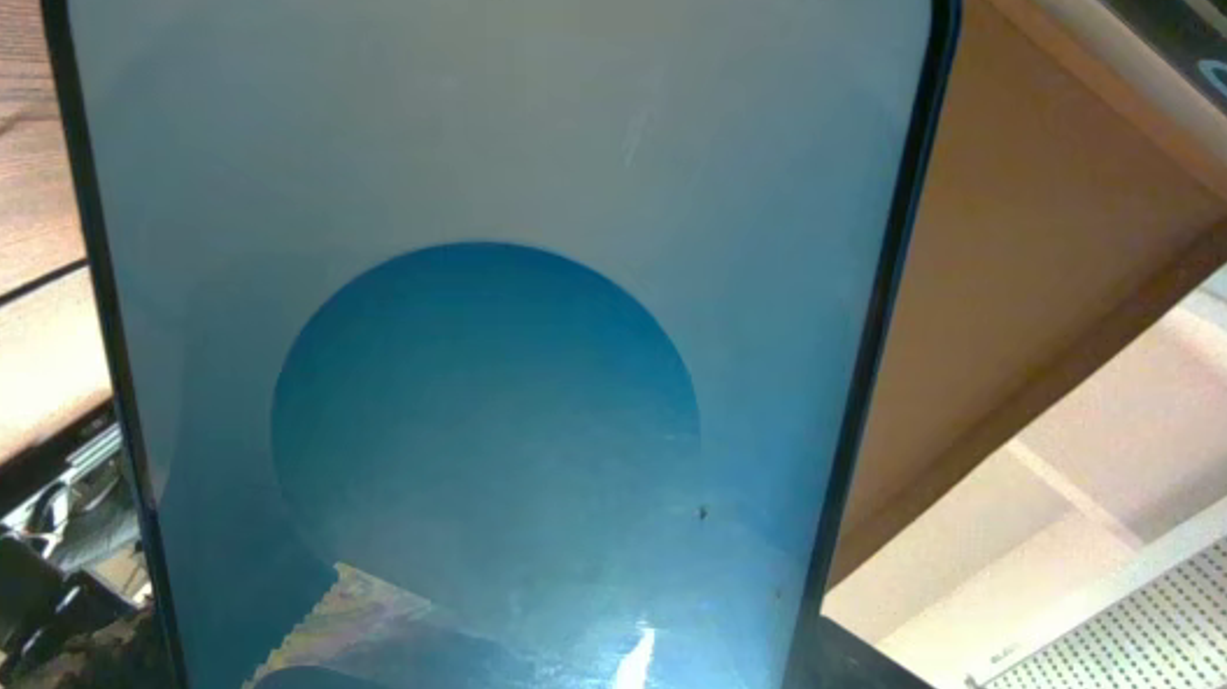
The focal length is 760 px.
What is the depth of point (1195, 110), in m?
0.740
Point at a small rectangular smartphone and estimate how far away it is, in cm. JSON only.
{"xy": [497, 199], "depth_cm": 7.1}
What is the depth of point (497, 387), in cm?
7.8
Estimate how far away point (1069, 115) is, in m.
0.775
